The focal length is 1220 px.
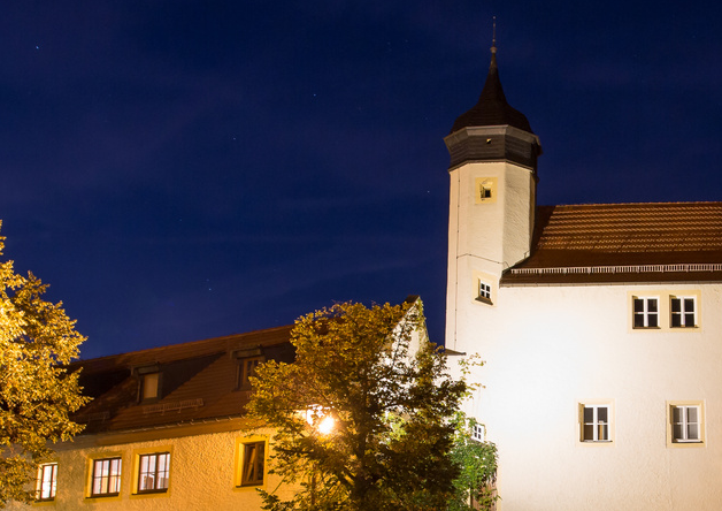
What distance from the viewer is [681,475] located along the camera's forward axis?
105 feet

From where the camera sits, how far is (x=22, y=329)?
1056 inches

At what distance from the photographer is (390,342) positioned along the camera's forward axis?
20530 millimetres

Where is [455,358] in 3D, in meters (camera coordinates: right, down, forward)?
(2.71, 2.94, 34.41)

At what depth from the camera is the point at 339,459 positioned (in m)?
19.2

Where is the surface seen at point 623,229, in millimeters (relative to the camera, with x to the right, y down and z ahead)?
(7991, -787, 36494)

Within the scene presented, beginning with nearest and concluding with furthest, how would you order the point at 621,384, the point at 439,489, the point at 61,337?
the point at 439,489
the point at 61,337
the point at 621,384

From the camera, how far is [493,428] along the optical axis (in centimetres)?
3370

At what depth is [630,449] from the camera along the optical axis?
32.4 m

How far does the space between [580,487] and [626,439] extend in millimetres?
1829

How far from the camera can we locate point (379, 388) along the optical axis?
20073 millimetres

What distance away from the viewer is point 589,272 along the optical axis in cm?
3423

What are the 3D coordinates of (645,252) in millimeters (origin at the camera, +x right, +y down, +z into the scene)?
(8328, -88, 35027)

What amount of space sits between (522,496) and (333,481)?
47.7 feet

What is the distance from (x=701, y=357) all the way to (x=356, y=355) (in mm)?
16114

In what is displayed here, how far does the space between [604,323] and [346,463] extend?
1603 centimetres

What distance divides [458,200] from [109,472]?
42.0 feet

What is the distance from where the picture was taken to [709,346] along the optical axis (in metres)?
32.7

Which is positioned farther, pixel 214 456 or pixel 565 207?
pixel 565 207

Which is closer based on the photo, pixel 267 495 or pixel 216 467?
pixel 267 495

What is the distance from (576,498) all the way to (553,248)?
25.7ft

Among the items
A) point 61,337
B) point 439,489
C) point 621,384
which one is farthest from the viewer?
point 621,384
